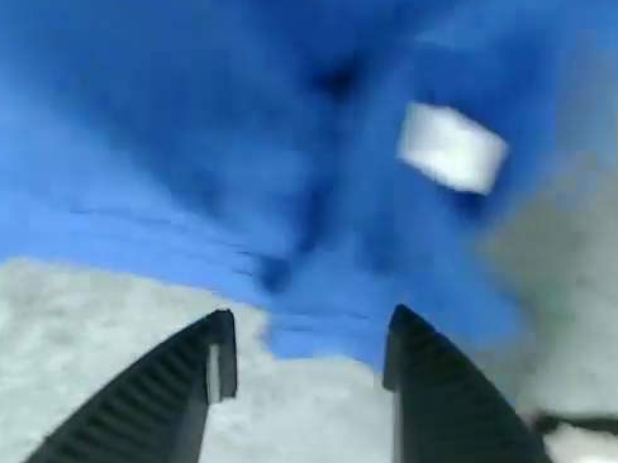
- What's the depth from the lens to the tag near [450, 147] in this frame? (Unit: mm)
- 164 mm
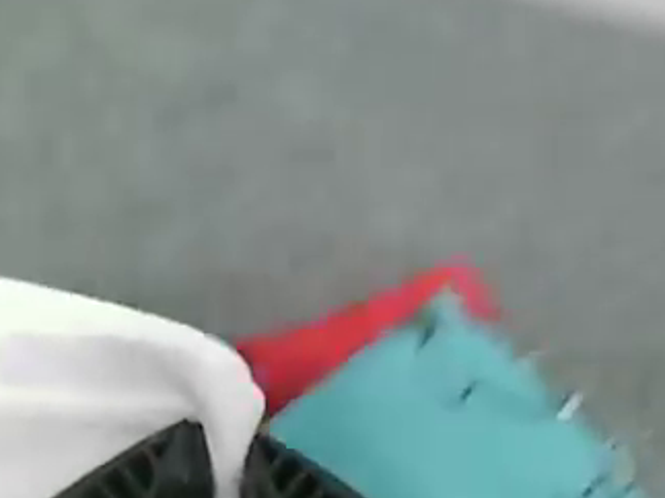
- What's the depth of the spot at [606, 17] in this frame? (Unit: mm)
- 610 mm
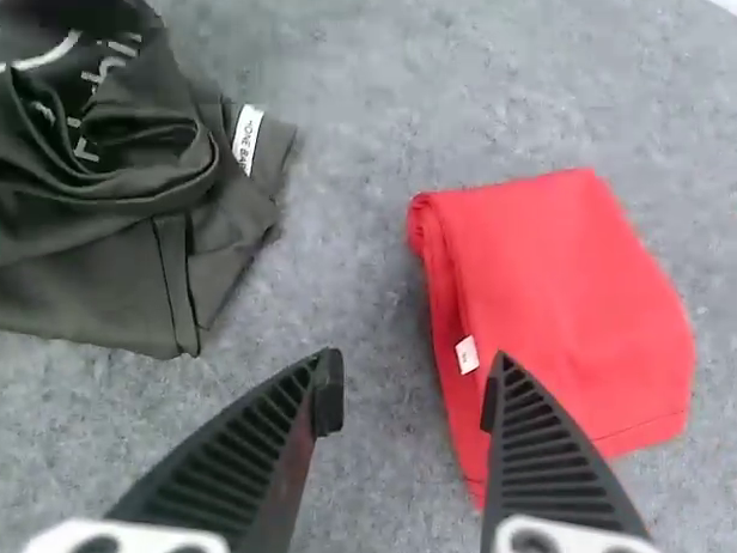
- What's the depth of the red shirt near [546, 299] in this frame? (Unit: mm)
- 280 mm
